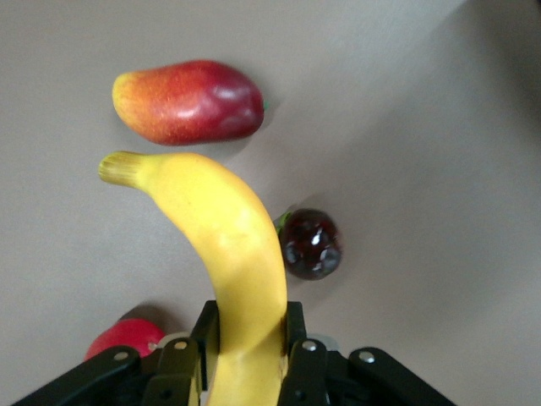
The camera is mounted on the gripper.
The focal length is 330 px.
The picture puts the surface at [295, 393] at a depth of 8.6 centimeters.
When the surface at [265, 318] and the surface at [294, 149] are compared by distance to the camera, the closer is the surface at [265, 318].
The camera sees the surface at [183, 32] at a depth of 28.6 centimeters.
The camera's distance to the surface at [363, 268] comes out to 32.3 centimeters.
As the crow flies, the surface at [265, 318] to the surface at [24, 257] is 29.7 centimeters.
